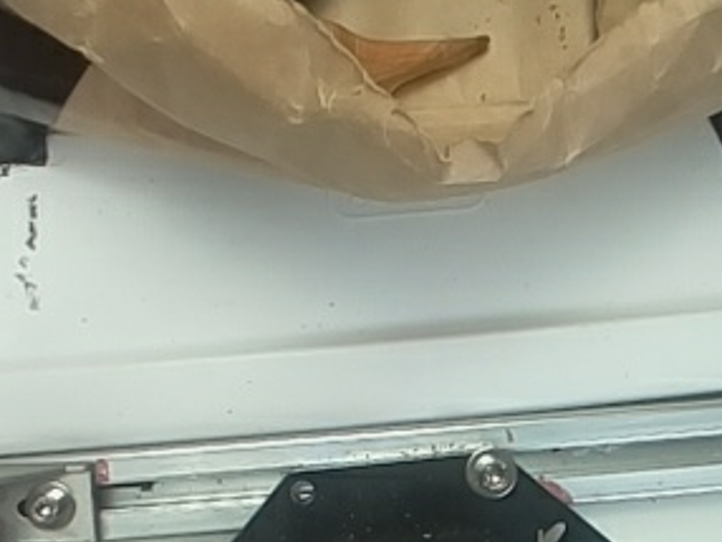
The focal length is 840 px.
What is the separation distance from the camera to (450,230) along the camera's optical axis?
26.6 centimetres

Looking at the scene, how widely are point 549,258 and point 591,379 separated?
40 millimetres

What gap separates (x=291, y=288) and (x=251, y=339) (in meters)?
0.020

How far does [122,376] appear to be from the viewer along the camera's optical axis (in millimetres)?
253

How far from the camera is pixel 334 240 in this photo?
0.863 feet

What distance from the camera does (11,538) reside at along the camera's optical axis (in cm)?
24.0

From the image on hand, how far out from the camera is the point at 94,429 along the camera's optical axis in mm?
250

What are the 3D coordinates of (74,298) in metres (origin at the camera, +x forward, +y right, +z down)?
(0.256, -0.089, 0.008)

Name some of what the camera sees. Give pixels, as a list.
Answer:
- aluminium rail [682,442]

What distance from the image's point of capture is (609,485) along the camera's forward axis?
256 mm

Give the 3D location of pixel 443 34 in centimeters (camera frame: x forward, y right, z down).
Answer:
(27.3, 2.6, -7.4)

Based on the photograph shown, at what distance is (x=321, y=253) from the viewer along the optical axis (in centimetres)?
26.2

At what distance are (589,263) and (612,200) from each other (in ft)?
0.070

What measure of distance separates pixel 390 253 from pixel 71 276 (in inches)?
3.91

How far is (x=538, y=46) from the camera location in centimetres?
27.4
